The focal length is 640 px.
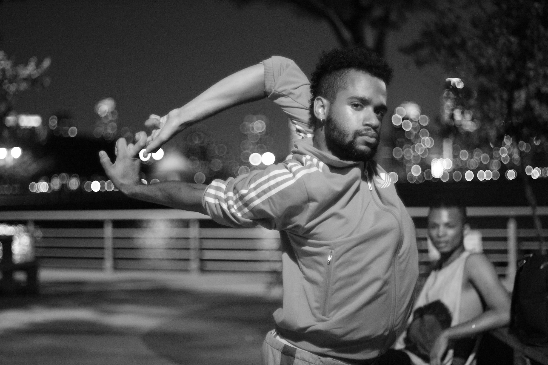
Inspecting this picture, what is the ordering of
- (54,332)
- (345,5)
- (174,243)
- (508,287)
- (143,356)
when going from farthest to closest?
1. (174,243)
2. (345,5)
3. (508,287)
4. (54,332)
5. (143,356)

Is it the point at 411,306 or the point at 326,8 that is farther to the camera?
the point at 326,8

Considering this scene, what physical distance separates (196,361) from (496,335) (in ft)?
9.15

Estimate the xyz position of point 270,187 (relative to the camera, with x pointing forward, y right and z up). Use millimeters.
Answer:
(1799, -10, -14)

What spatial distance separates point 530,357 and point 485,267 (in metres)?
0.48

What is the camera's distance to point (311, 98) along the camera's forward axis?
2.16 meters

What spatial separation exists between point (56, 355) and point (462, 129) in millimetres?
4662

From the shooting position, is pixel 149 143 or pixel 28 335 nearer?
pixel 149 143

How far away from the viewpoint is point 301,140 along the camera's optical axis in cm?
206

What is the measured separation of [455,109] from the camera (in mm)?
6730

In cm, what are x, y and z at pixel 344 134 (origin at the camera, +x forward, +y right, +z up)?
(188, 21, 14)

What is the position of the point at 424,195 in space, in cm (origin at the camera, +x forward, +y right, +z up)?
(4247, 996, -84)

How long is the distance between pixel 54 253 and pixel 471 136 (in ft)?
65.5

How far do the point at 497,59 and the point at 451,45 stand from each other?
628 millimetres

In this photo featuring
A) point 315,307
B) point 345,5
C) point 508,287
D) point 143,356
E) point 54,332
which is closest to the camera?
point 315,307

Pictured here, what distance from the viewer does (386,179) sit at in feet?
6.87

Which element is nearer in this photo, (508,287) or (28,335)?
(28,335)

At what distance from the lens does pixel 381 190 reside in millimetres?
2008

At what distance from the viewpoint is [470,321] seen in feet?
9.91

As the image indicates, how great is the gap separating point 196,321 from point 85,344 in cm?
145

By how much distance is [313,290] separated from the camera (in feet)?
6.09

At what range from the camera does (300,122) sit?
2223mm

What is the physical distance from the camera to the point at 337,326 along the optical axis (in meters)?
1.82
